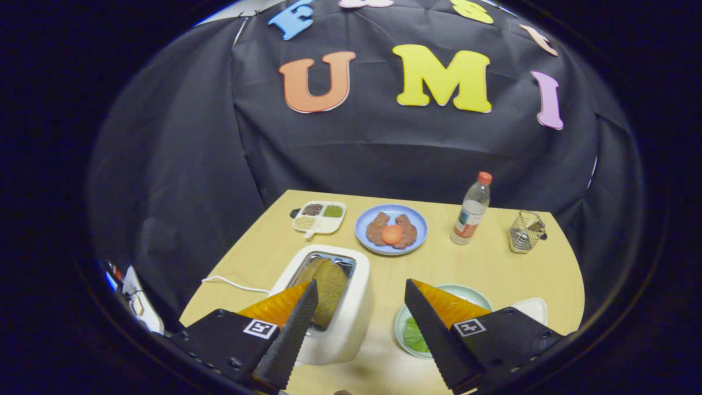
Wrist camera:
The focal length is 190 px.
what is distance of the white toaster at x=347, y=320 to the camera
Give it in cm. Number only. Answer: 16.7
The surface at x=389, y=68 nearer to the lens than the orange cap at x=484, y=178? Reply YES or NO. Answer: NO.
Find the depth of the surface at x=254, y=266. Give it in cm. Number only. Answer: 42.2
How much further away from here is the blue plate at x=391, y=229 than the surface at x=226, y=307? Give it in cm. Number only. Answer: 20.5
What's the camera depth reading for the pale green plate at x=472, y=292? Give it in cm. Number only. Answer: 27.7
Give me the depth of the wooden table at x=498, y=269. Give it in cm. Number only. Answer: 33.6
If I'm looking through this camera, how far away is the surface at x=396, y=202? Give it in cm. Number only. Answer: 65.1
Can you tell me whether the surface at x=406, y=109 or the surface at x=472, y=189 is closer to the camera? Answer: surface at x=472, y=189
